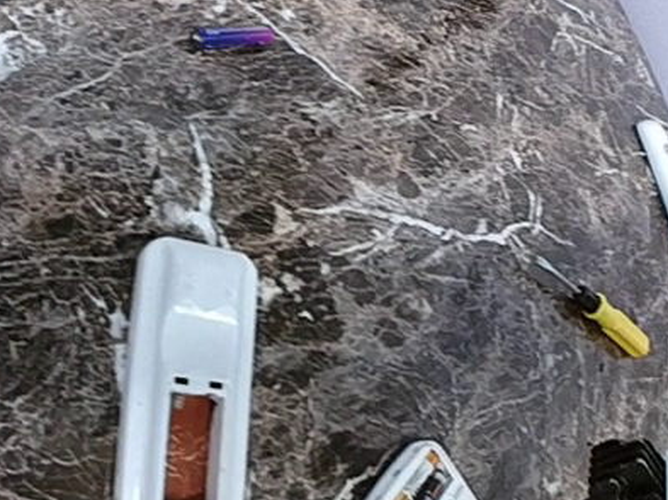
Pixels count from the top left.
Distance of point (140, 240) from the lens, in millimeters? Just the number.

228

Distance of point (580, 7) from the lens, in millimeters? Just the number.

554

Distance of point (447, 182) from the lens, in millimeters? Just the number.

341

